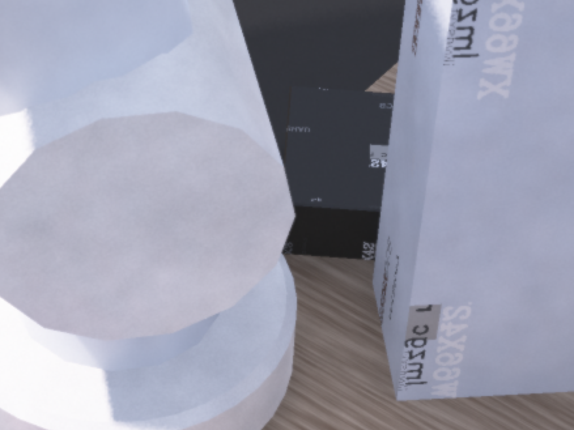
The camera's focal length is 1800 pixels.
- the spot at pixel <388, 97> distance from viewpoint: 75.5 cm
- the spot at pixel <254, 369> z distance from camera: 63.6 cm
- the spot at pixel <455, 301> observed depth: 63.8 cm
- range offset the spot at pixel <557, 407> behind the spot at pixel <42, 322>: 9.3 cm
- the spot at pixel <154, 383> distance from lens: 62.9 cm
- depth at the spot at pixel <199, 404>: 62.3 cm
